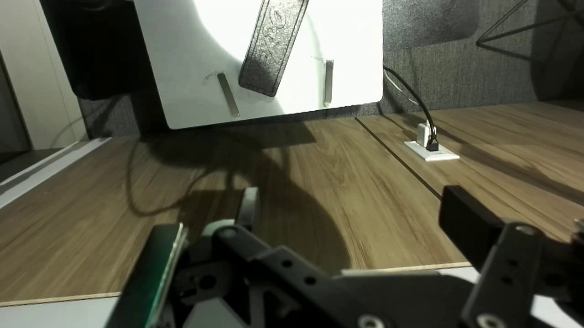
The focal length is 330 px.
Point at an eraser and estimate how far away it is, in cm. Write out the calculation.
Pixel: (273, 47)
Edges: (252, 36), (292, 49)
Apparent span = √((292 - 252)² + (49 - 36)²) = 42 px
Physical span ≈ 5.1 cm
Depth = focal length × physical span / apparent span = 330 × 5.1 / 42 = 40.1 cm
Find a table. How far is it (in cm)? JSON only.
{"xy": [182, 82], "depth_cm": 44.8}
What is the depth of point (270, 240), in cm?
54.1
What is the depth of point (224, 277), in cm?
11.7
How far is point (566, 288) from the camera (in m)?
0.113
